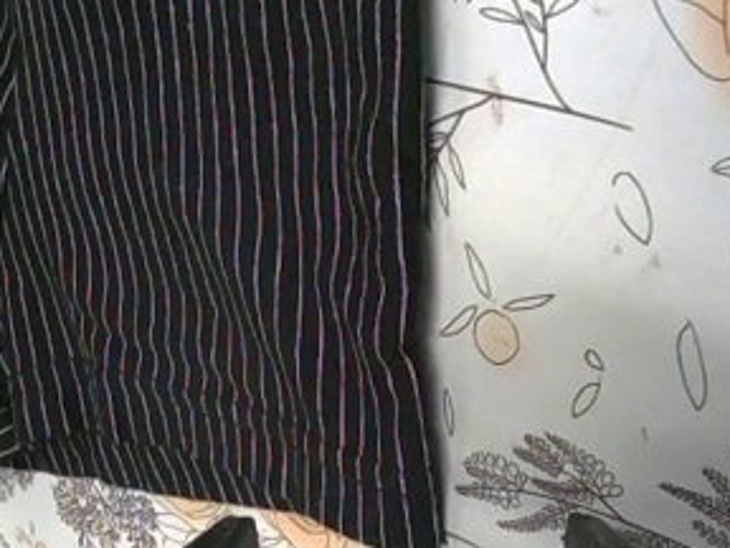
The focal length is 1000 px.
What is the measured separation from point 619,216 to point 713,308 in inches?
0.76

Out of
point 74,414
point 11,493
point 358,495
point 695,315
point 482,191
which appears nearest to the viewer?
point 695,315

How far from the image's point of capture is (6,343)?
0.858 ft

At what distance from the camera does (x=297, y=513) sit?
0.21 meters

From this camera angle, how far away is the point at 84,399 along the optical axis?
0.804 feet

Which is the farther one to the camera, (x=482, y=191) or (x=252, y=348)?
(x=252, y=348)

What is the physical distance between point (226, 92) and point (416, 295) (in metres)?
0.05

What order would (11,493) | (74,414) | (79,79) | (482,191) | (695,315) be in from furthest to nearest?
(11,493)
(74,414)
(79,79)
(482,191)
(695,315)

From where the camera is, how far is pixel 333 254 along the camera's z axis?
18.2cm

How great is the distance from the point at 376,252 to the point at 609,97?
5.0cm

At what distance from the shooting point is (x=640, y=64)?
141 mm

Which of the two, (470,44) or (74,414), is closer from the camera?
(470,44)

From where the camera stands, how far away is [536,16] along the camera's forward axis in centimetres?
15.1

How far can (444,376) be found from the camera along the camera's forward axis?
175mm

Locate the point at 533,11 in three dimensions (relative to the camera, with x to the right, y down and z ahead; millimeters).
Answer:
(25, -38, 151)

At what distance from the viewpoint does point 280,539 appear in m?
0.22

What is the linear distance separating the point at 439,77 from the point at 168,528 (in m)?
0.14

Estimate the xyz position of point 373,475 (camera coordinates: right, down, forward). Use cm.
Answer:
(0.2, 3.8, 18.3)

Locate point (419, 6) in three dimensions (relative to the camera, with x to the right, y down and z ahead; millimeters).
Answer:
(9, -42, 164)

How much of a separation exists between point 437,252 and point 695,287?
47 mm

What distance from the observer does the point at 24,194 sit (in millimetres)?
243

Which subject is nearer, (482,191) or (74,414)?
(482,191)

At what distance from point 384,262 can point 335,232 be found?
0.01m
